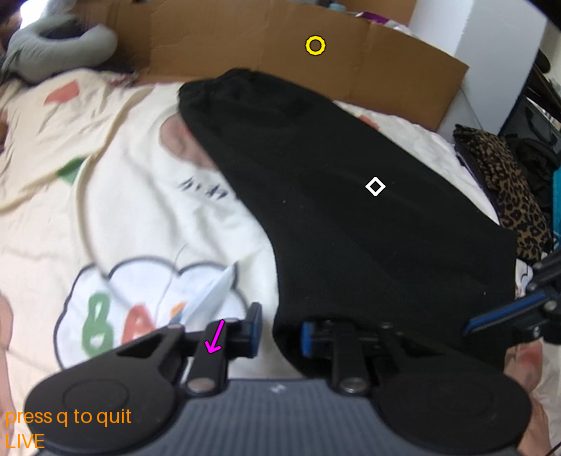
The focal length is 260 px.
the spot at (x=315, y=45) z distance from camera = 0.404m
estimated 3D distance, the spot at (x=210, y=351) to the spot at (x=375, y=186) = 0.261m
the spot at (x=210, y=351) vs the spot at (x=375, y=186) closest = the spot at (x=210, y=351)
